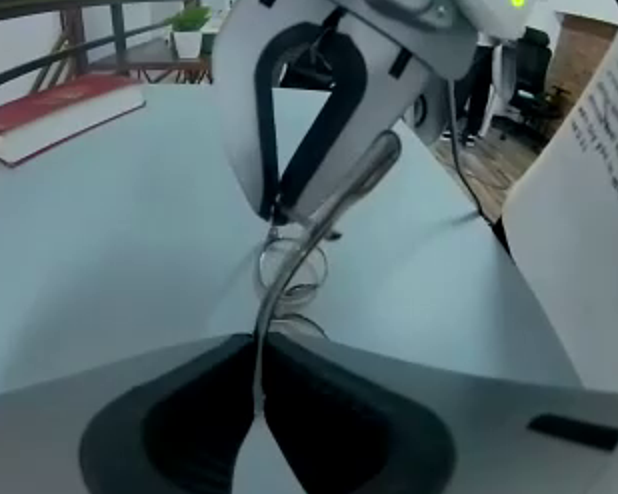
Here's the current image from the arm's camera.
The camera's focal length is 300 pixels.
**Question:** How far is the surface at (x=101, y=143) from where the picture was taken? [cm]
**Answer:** 35.9

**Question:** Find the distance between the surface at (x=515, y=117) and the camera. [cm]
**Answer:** 338.1

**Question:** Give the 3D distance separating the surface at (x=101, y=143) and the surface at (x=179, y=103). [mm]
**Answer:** 201

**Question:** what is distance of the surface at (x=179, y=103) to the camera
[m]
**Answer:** 0.502

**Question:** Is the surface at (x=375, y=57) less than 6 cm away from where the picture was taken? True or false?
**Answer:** False.

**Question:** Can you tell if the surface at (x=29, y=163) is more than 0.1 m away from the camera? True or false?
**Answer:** True.

